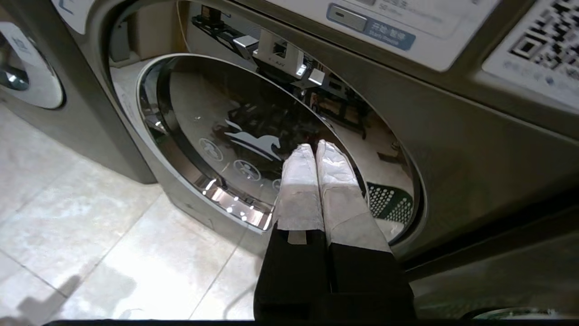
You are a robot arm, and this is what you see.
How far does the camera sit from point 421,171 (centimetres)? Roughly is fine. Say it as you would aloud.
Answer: twenty-nine centimetres
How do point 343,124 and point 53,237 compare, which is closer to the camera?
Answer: point 343,124
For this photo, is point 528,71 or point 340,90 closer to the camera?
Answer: point 528,71
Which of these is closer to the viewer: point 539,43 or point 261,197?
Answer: point 539,43
